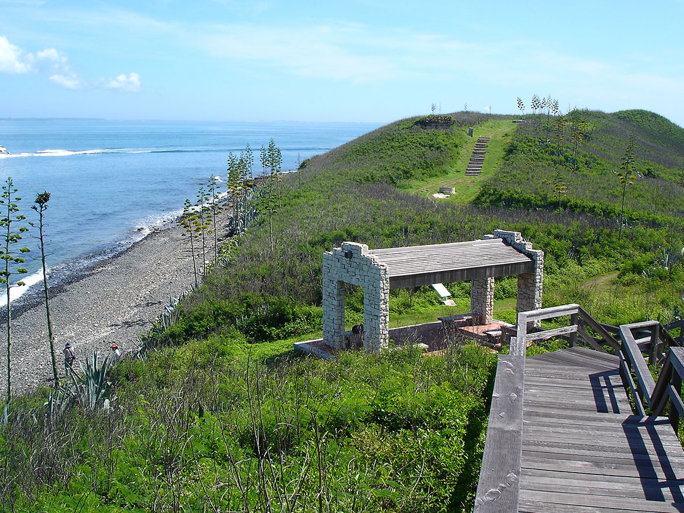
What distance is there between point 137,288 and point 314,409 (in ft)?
78.3

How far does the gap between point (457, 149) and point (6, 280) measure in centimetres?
4004

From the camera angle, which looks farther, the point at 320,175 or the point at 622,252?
the point at 320,175

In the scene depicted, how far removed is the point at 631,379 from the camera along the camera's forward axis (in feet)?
21.7

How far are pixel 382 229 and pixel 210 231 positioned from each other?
7.95 m

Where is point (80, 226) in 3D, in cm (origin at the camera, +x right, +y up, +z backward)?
(-2165, 250, -4857)

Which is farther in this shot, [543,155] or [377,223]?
[543,155]

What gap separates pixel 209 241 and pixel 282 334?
21.0 meters

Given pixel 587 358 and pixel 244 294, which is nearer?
pixel 587 358

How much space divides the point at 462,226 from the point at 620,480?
2314cm

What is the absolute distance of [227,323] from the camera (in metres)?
19.5

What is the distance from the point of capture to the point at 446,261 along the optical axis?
1573 cm

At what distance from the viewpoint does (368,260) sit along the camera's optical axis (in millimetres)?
15113

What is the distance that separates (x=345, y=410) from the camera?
7.80 meters

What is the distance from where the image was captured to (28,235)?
145 ft

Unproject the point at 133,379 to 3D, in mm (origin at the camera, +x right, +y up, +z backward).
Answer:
(-5243, -3094, -14716)

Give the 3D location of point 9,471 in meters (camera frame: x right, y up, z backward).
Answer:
(-4.08, -2.64, -7.20)

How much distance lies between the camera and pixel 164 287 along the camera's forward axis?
29.1m

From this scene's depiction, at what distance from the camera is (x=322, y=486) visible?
5.22 meters

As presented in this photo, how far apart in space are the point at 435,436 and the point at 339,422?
1358 mm

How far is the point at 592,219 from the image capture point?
2906 centimetres

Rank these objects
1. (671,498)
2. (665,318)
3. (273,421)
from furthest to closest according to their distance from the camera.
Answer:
(665,318) → (273,421) → (671,498)

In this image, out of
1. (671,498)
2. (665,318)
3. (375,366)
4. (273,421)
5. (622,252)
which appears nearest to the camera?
(671,498)
